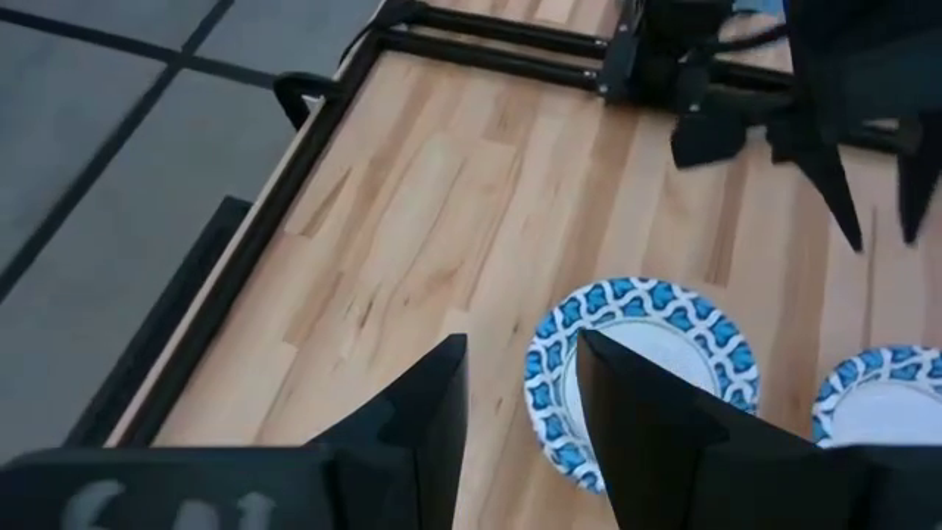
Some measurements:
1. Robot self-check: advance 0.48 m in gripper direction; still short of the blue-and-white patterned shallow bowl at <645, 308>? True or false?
False
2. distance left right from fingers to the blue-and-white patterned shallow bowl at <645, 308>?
Right by 143 mm
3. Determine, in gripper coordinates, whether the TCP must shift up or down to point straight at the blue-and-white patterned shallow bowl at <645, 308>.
Down
